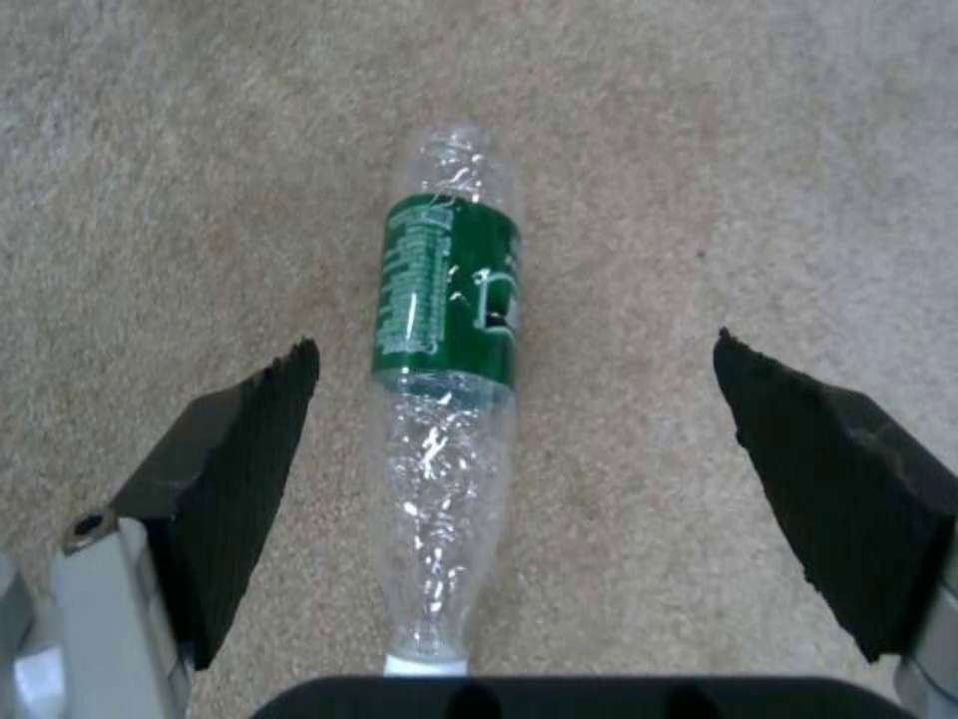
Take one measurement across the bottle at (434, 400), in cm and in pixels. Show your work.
Physical size ≈ 5.7 cm
Edges: (371, 398), (514, 404)
Size in pixels = sqrt((514 - 371)^2 + (404 - 398)^2) = 143 px
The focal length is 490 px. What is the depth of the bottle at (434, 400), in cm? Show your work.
Depth = focal length * physical size / size in pixels = 490 * 5.7 / 143 = 19.5 cm
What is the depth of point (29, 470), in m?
0.20
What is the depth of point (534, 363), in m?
0.24
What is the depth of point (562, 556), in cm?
22.2
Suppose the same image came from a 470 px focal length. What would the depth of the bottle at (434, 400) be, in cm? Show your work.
Depth = focal length * physical size / size in pixels = 470 * 5.7 / 143 = 18.7 cm
